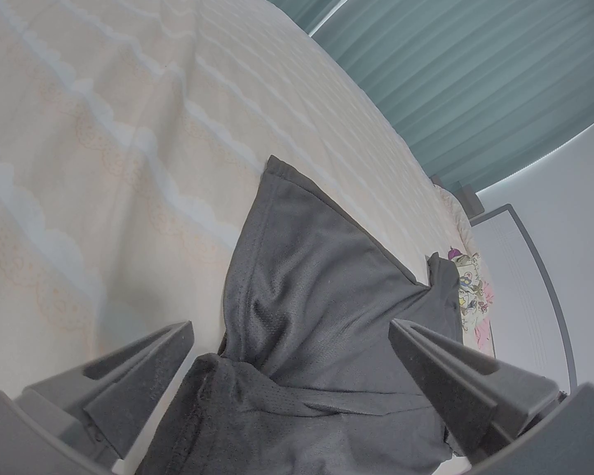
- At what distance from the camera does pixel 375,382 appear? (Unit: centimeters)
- That's 17.3 centimeters.
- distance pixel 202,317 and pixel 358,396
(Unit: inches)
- Around 5.6 inches.
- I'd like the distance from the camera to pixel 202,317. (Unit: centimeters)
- That's 10.7 centimeters.
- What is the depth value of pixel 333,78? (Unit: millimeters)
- 595 millimeters from the camera.
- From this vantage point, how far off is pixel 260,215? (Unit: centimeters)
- Approximately 16.2 centimeters.
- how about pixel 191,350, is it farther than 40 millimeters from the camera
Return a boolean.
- true
